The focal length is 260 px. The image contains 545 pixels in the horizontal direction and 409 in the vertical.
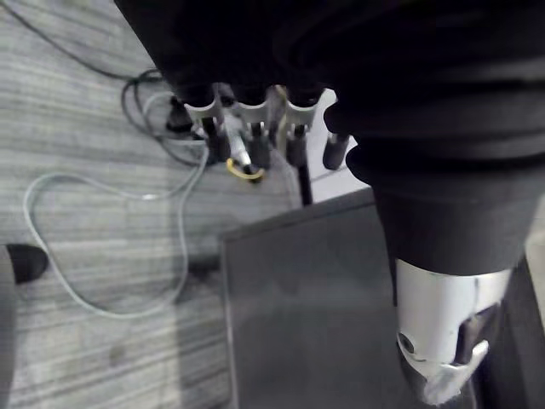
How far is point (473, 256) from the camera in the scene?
0.176 feet

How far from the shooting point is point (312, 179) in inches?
35.30

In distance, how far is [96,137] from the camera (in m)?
0.574

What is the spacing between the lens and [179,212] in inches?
25.72

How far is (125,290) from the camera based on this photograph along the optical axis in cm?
55.0

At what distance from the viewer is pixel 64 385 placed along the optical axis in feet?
1.504

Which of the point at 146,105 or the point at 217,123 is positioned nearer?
the point at 217,123

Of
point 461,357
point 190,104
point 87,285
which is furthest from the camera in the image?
point 87,285

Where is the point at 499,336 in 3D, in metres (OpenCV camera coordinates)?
(0.130, 0.073, 0.151)

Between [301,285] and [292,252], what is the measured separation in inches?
1.48

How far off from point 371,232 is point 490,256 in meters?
0.166

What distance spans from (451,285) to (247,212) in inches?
28.85

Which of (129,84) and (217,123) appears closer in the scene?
(217,123)

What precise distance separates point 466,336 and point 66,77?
79.0 centimetres

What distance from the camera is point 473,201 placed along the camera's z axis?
47 millimetres

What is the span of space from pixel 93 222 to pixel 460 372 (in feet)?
2.102

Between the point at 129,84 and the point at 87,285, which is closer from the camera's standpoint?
the point at 87,285

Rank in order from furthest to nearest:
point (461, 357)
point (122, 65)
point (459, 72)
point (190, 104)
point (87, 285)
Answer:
1. point (122, 65)
2. point (87, 285)
3. point (190, 104)
4. point (461, 357)
5. point (459, 72)

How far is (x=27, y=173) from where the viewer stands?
490 millimetres

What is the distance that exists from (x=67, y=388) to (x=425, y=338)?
64.1 centimetres

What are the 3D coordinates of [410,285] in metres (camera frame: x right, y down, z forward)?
(0.035, 0.019, 0.068)

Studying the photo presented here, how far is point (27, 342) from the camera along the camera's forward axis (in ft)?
1.446

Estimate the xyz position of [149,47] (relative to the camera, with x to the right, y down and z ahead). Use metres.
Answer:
(-0.038, -0.049, 0.075)
